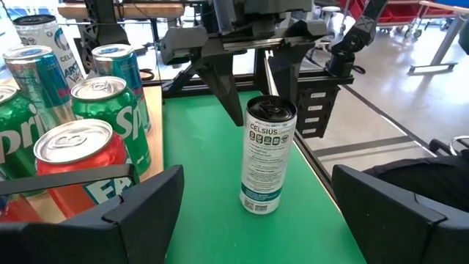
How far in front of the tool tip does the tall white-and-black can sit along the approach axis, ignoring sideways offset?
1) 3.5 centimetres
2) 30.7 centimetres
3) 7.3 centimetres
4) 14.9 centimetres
4
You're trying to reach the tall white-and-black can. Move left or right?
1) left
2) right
2
